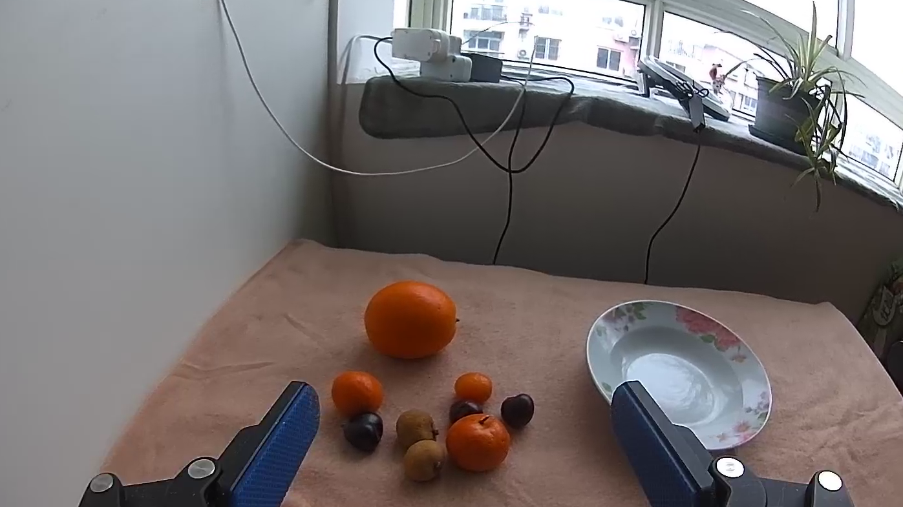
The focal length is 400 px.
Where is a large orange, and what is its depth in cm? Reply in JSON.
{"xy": [409, 320], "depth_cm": 30.8}
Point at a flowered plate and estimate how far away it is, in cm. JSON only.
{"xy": [697, 369], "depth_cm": 32.1}
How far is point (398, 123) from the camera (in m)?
0.526
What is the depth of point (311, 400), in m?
0.106
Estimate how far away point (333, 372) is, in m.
0.307
